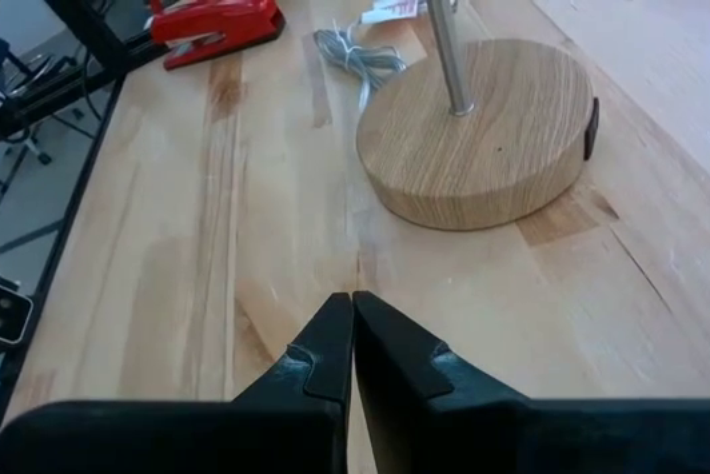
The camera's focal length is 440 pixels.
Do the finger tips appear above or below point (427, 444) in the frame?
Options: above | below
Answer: above
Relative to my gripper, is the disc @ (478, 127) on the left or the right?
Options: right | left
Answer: right
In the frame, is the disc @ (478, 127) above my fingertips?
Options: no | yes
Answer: yes
